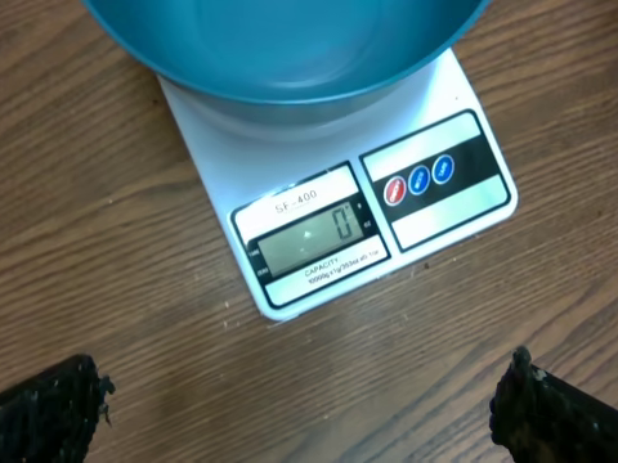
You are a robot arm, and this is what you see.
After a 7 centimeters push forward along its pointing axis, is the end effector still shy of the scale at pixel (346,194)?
Yes.
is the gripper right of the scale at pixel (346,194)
No.
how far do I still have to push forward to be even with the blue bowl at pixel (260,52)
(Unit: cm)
16.0 centimeters.
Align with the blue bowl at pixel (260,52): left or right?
Left.
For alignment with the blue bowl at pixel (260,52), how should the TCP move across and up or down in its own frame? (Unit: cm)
Left: 2.3 centimeters / up: 6.1 centimeters.
